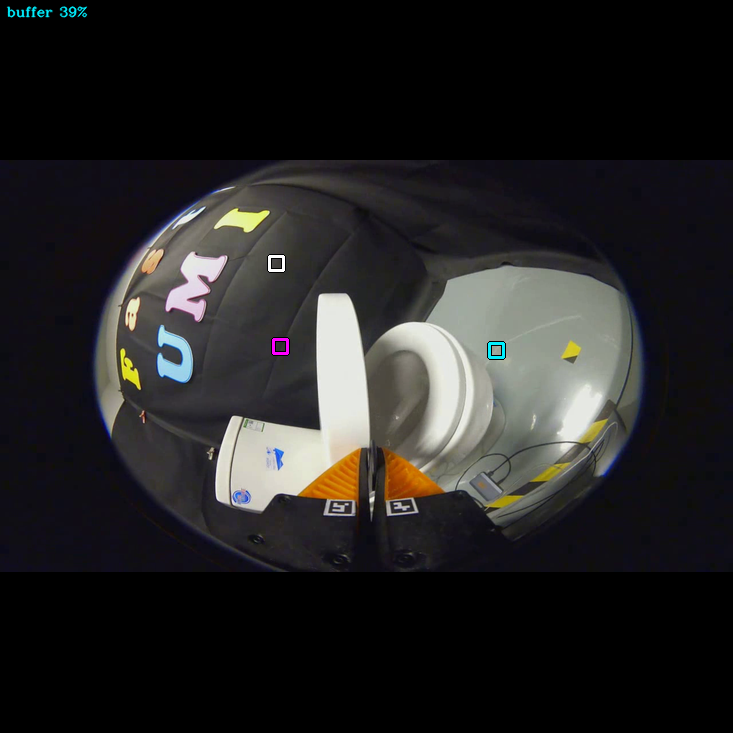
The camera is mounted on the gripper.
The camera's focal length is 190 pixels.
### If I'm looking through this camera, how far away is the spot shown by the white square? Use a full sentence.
The distance from the camera to the spot shown by the white square is 22.6 in.

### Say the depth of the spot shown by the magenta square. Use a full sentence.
Seen from the camera, the spot shown by the magenta square lies at a depth of 30.1 in.

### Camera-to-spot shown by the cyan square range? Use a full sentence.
Measured from the camera, the spot shown by the cyan square is 21.0 in away.

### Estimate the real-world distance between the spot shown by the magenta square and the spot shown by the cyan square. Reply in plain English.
Straight-line distance, the spot shown by the magenta square to the spot shown by the cyan square: 34.0 in.

